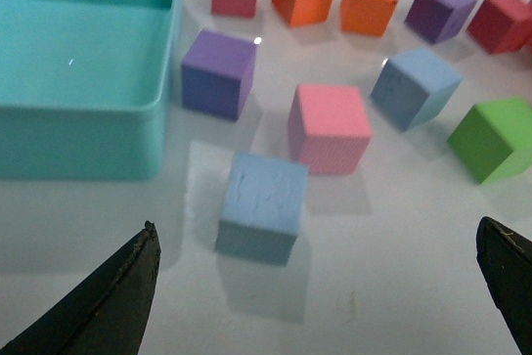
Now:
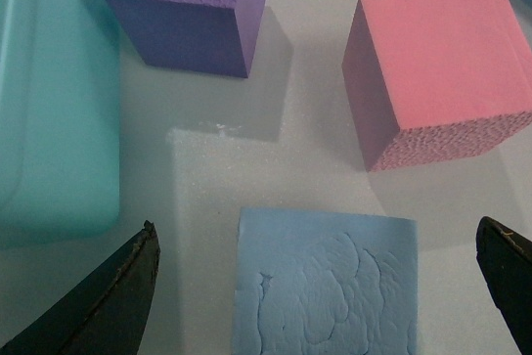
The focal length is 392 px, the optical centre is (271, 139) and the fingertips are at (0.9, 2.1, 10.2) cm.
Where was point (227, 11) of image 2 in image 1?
[238, 80]
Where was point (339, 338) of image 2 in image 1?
[270, 200]
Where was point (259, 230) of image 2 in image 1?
[243, 159]
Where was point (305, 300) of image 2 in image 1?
[258, 185]
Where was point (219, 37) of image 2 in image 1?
[229, 94]
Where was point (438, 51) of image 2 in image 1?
[327, 109]
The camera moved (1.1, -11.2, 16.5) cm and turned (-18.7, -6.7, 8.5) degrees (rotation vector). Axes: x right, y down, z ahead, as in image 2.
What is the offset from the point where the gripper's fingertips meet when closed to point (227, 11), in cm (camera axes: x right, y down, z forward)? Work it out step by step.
Same point in image 1: (238, 80)
Lens distortion: small
Without the rotation = (238, 80) rotated by (18.7, 6.7, -8.5) degrees = (264, -59)
Parallax in y = -59 - 11 = -70 px
Pixels from centre = -59 - 139 = -198 px
Depth = (focal length * move down - pixels from centre * move ahead) / parallax = (392 * (-11.2) - (-198) * 16.5) / (-70) = (-4390.4 - (-3267)) / (-70) = -1123.4 / (-70) = 16.0 cm
Right of the camera = (x - centre x) * depth / focal length = (227 - 271) * 16.0 / 392 = -1.8 cm
Down from the camera = (y - centre y) * depth / focal length = (11 - 139) * 16.0 / 392 = -5.2 cm
From the fingertips = (right, down, depth) - fingertips = (-1.8, -5.2, 16.0) - (0.9, 2.1, 10.2) = (-2.7, -7.3, 5.8) cm
Between the fingers? no
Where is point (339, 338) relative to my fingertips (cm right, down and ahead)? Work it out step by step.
Same point in image 1: (270, 200)
Lens distortion: small
Without the rotation = (270, 200) rotated by (18.7, 6.7, -8.5) degrees = (316, 67)
Parallax in y = 67 - 338 = -271 px
Pixels from centre = 67 - 139 = -72 px
Depth = (focal length * move down - pixels from centre * move ahead) / parallax = (392 * (-11.2) - (-72) * 16.5) / (-271) = (-4390.4 - (-1188)) / (-271) = -3202.4 / (-271) = 11.8 cm
Right of the camera = (x - centre x) * depth / focal length = (339 - 271) * 11.8 / 392 = 2.0 cm
Down from the camera = (y - centre y) * depth / focal length = (338 - 139) * 11.8 / 392 = 6.0 cm
From the fingertips = (right, down, depth) - fingertips = (2.0, 6.0, 11.8) - (0.9, 2.1, 10.2) = (1.1, 3.9, 1.6) cm
Between the fingers? no
